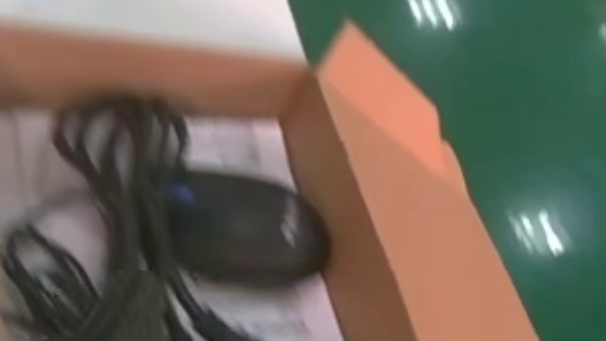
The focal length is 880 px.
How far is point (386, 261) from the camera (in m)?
0.421
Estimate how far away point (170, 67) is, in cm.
42.6
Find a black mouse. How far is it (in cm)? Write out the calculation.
Pixel: (241, 229)
Edges: (169, 219), (327, 243)
Size in pixels = √((327 - 169)² + (243 - 219)²) = 160 px
Physical size ≈ 7.8 cm
Depth = focal length × physical size / size in pixels = 880 × 7.8 / 160 = 42.9 cm
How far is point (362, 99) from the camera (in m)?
0.505
